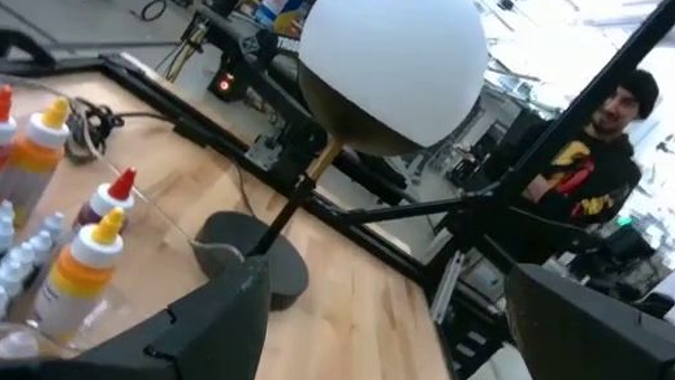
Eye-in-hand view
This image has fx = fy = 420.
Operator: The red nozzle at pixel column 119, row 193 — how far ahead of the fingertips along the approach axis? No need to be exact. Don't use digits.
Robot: twenty centimetres
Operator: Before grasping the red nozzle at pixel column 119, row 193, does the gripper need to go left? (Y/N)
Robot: Y
